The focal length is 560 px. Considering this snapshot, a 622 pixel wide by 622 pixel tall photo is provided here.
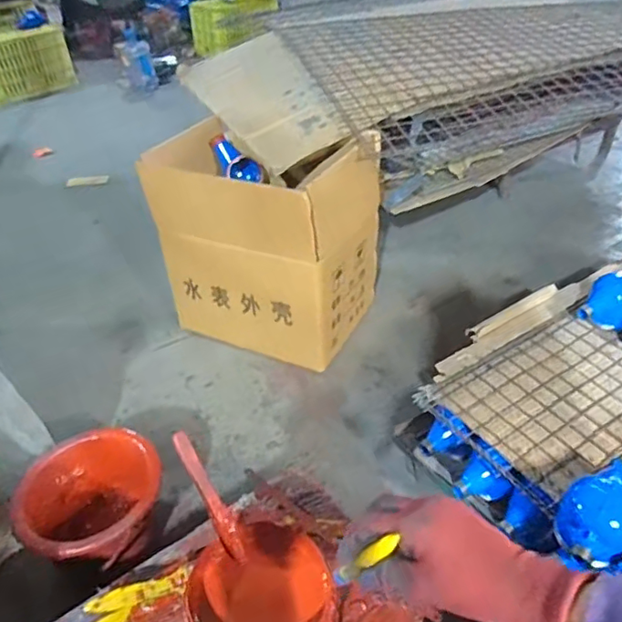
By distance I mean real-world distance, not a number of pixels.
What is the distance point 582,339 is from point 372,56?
874 mm

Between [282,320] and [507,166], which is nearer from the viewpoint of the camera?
[282,320]

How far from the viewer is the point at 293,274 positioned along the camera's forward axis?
1125 millimetres

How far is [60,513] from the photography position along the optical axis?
0.92m

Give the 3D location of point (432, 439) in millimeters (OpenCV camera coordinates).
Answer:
(189, 199, 863)

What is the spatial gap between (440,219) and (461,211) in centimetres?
9.5

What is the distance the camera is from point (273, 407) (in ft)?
3.90

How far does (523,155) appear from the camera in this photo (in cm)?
167.8

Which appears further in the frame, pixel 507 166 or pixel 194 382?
pixel 507 166

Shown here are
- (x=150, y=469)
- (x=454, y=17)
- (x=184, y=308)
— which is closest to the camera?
(x=150, y=469)

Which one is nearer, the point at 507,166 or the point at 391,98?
the point at 391,98

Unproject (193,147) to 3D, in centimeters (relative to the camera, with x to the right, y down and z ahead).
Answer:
(-29.0, -40.5, 137.3)

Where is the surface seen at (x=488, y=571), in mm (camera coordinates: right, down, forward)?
(122, 180, 383)

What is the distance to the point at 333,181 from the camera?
1.06 m

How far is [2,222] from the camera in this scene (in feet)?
7.29

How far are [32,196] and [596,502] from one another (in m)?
2.37

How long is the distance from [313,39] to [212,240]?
714 mm

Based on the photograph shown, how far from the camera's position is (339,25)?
61.62 inches

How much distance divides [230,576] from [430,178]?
46.94 inches

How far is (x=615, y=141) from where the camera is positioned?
2.08 metres

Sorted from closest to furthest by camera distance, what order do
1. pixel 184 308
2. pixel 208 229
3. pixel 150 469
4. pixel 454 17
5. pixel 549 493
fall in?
pixel 549 493, pixel 150 469, pixel 208 229, pixel 184 308, pixel 454 17

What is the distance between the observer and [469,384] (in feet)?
2.97

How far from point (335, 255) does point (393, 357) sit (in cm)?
29.8
